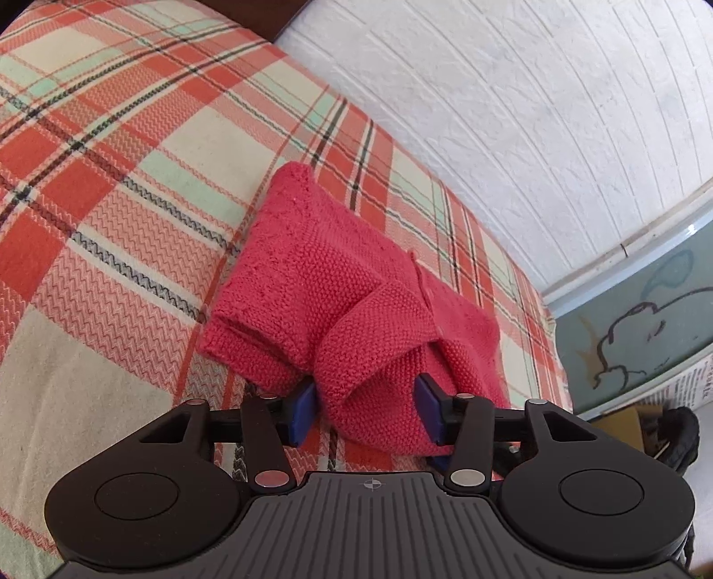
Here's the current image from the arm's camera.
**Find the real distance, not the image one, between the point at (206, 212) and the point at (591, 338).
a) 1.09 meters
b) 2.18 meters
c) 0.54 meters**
a

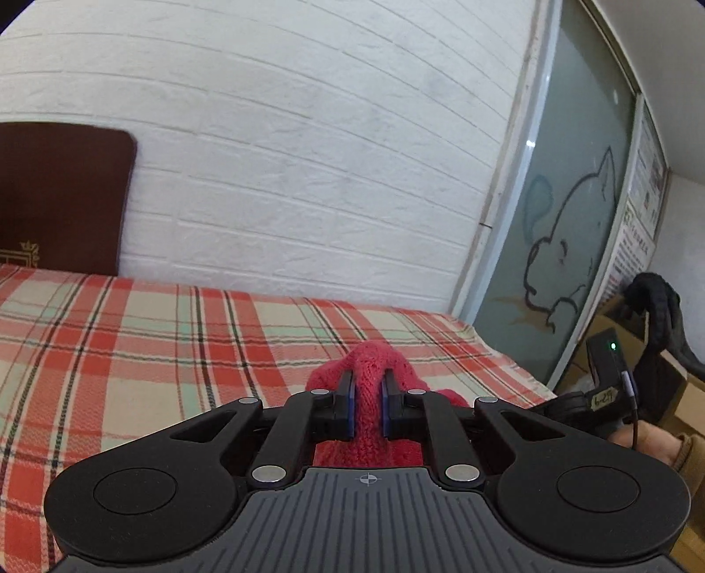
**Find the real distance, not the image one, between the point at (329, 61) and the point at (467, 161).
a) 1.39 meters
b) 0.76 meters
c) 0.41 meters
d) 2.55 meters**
c

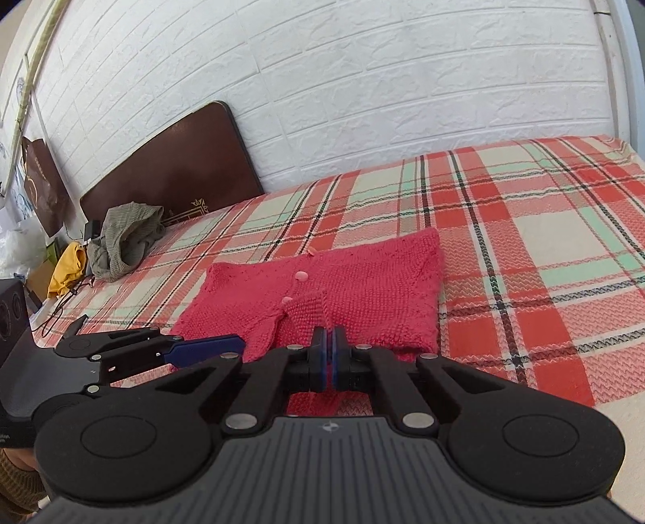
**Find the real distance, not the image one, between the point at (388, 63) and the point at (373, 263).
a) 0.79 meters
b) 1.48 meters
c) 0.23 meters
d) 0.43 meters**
d

